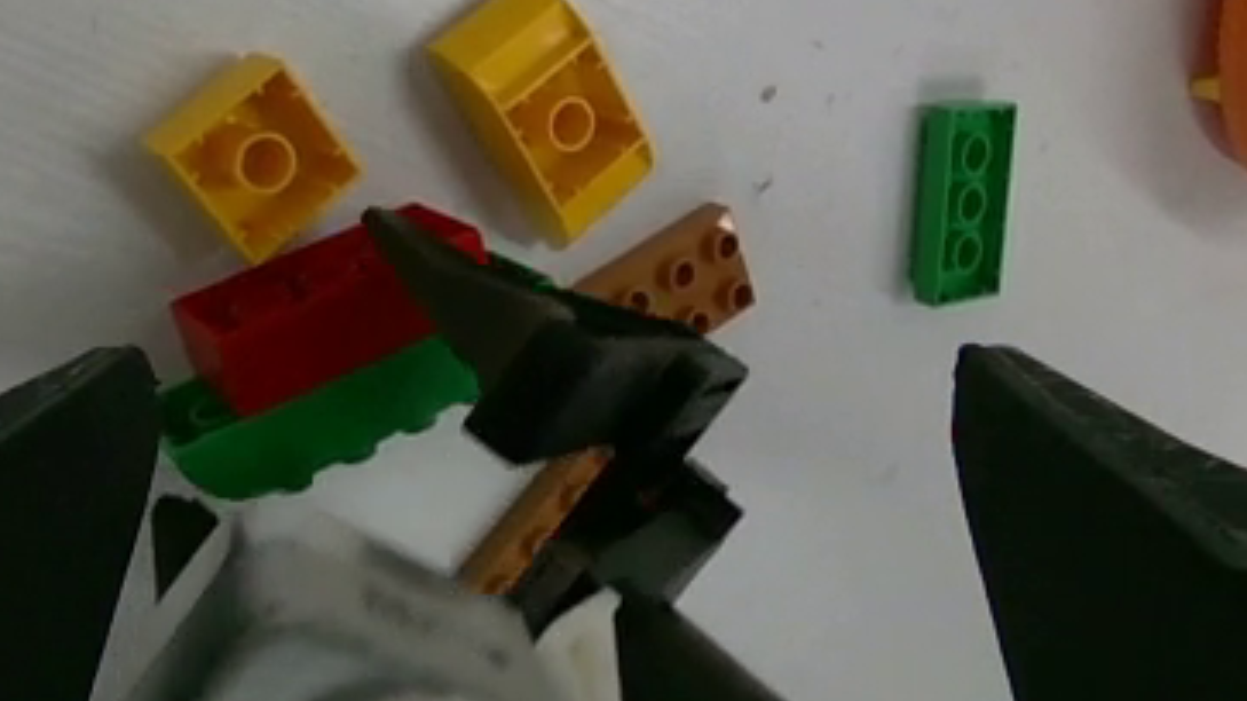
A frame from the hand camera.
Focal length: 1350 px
Which side of the yellow brick at (249, 142) would I tap, left or right as seen in the image, to move it closer to the brown lego at (681, 276)? left
Suppose the brown lego at (681, 276) leans over sideways onto the green brick at (967, 156). Which side of the brown lego at (681, 276) should be propped, right or left, camera's view? right
In the camera view, does sliding the green brick at (967, 156) away from the yellow brick at (249, 142) mean moving it left or right? right
Taking image rows numbered from the bottom, is the row of the brown lego at (681, 276) minus the row of the yellow brick at (249, 142) positive or negative? negative
